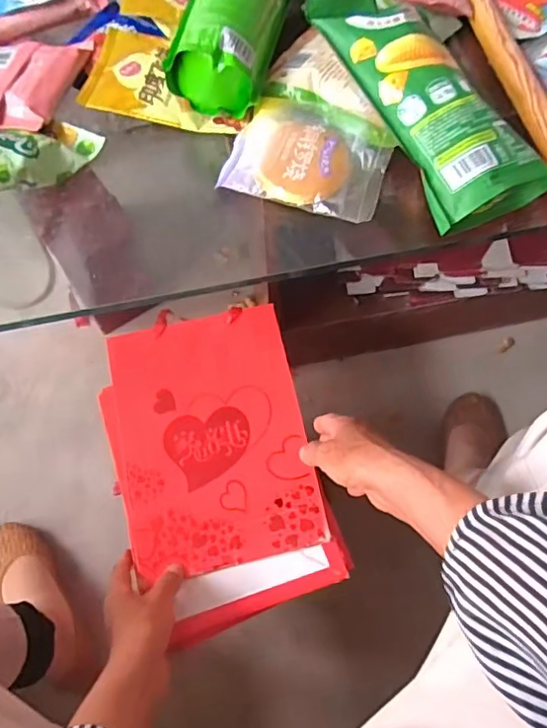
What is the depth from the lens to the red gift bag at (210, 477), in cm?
56.9
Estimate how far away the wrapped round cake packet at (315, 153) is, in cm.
45.4
